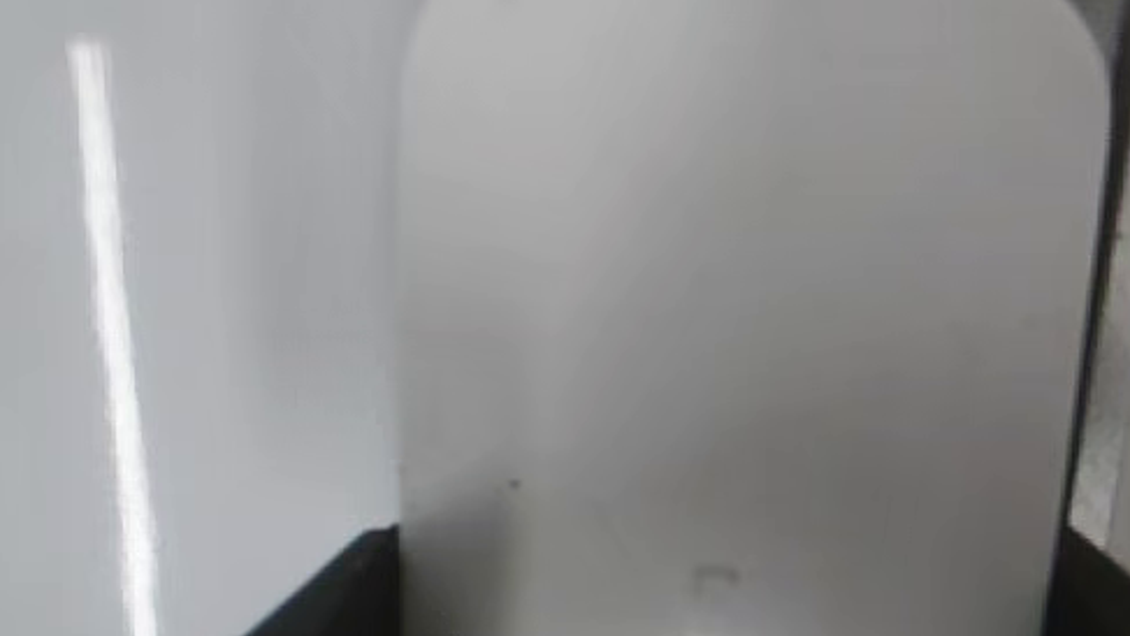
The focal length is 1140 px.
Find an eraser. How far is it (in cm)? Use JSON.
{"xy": [729, 474], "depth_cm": 10.0}
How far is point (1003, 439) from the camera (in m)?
0.099
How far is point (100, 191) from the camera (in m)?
0.137
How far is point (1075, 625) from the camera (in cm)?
10.0
